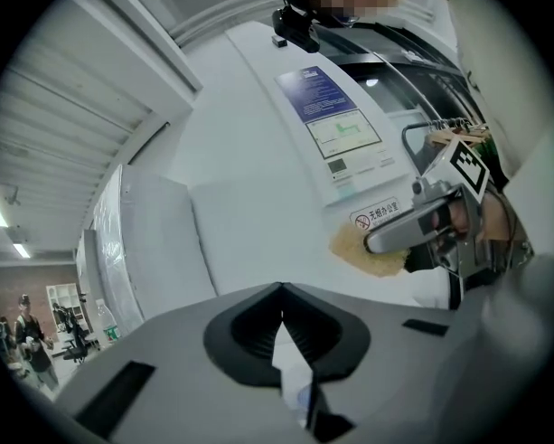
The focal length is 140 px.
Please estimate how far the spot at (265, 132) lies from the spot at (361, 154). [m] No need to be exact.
0.47 m

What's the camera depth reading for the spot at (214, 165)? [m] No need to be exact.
0.65 m

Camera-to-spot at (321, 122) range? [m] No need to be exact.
0.52 m

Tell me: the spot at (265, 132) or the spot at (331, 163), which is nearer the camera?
The spot at (331, 163)

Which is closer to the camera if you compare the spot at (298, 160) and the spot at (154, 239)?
The spot at (154, 239)

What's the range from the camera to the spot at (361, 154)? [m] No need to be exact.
0.48 m

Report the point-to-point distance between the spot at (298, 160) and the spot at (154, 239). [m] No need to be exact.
0.65 m

